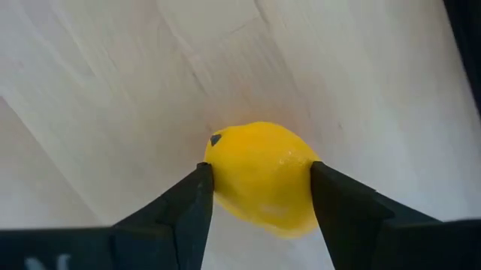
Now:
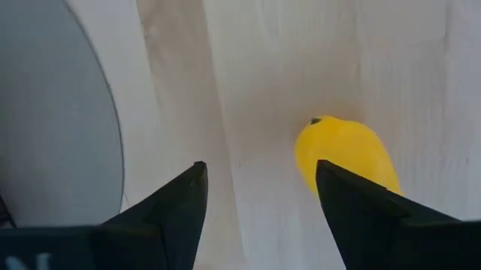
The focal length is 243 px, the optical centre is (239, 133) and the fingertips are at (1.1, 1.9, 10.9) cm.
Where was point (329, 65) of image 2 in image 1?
[166, 84]
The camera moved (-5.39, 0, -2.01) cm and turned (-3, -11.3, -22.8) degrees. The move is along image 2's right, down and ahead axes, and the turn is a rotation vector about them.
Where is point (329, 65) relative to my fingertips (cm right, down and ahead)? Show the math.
In image 1: (166, 84)
Lens distortion: small
Corrected for the turn = (166, 84) rotated by (3, 11.3, 22.8) degrees = (240, 58)
Shift in x = 240 - 329 = -89 px
Pixels from centre = 240 - 239 = 1 px
Depth = (focal length * move right - pixels from centre * move ahead) / shift = (243 * (-5.39) - 1 * (-2.01)) / (-89) = (-1309.77 - (-2.01)) / (-89) = -1307.76 / (-89) = 14.7 cm
Right of the camera = (x - centre x) * depth / focal length = (329 - 239) * 14.7 / 243 = 5.4 cm
Down from the camera = (y - centre y) * depth / focal length = (65 - 133) * 14.7 / 243 = -4.1 cm
Offset = (right, down, depth) - fingertips = (5.4, -4.1, 14.7) - (1.1, 1.9, 10.9) = (4.3, -6.0, 3.8) cm
If I closed now, would that point be between the fingertips? no
